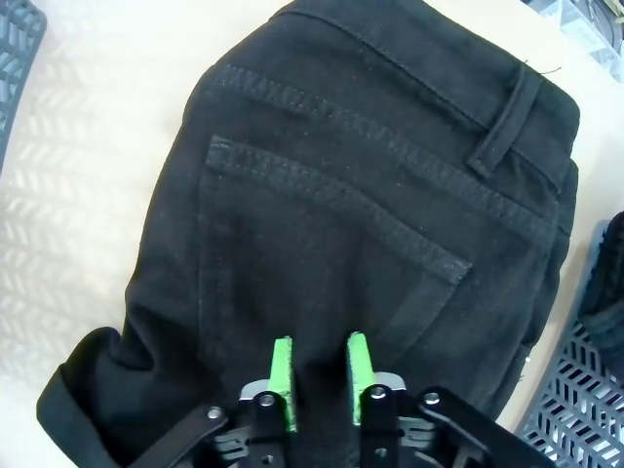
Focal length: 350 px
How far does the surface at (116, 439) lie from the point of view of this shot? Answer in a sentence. Seen from the camera, the surface at (116, 439) lies at a depth of 131 millimeters.
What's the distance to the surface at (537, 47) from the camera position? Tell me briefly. The depth of the surface at (537, 47) is 194 millimeters.
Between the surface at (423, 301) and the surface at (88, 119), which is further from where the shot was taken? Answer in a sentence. Measured from the camera, the farther of the surface at (88, 119) and the surface at (423, 301) is the surface at (88, 119).
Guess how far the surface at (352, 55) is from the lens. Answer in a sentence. The z-distance from the camera to the surface at (352, 55) is 138 millimeters.
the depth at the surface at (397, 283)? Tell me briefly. The scene depth at the surface at (397, 283) is 142 millimeters.
